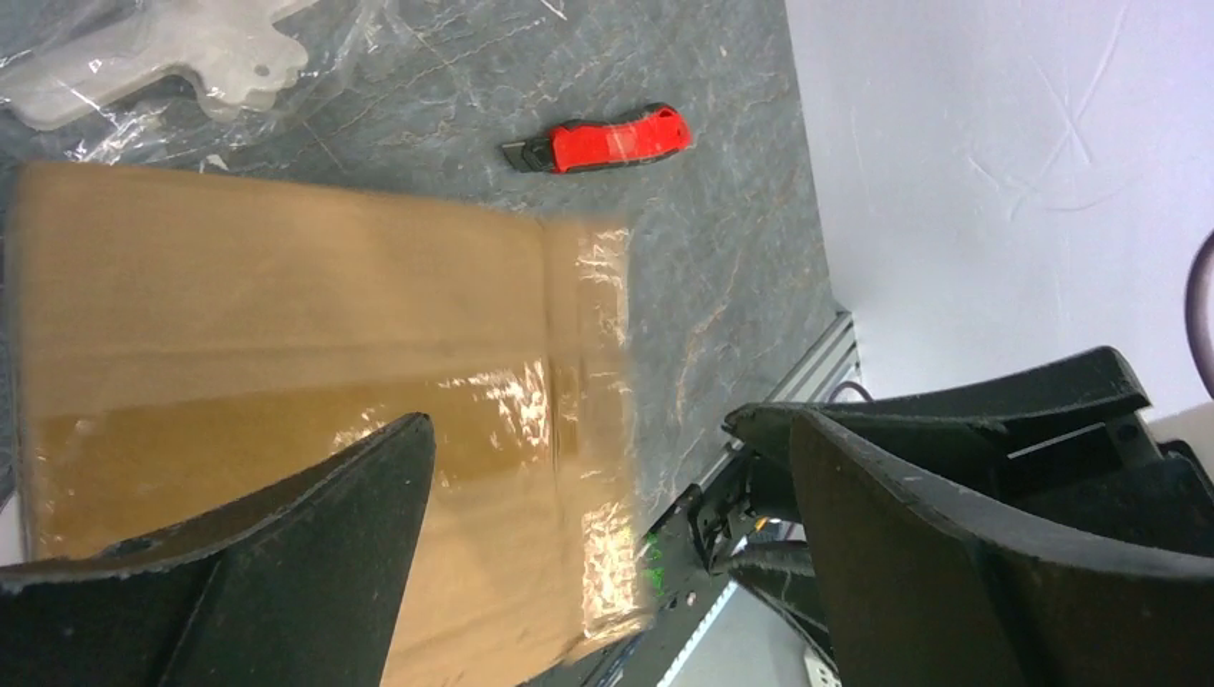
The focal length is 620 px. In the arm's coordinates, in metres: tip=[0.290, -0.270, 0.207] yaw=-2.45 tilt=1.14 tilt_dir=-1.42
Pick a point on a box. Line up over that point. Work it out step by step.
Box: pixel (246, 315)
Where the gripper would land: (406, 403)
Offset right in the picture ≈ -0.048 m
Offset up in the picture ≈ 0.028 m
Picture right, in the arm's axes = (cos(yaw), sin(yaw)) = (cos(-2.45), sin(-2.45)) = (-0.770, -0.638)
Picture up, in the arm's axes = (-sin(yaw), cos(yaw)) = (0.638, -0.770)
Move = offset right × picture right + offset up × picture up = -0.048 × (-0.770, -0.638) + 0.028 × (0.638, -0.770) = (0.055, 0.009) m
Target = tip + move = (0.290, -0.270) + (0.055, 0.009) = (0.345, -0.261) m
Distance to move = √(0.055² + 0.009²) = 0.056 m
Already lined up (within 0.02 m)? 0.056 ≥ 0.02, so no
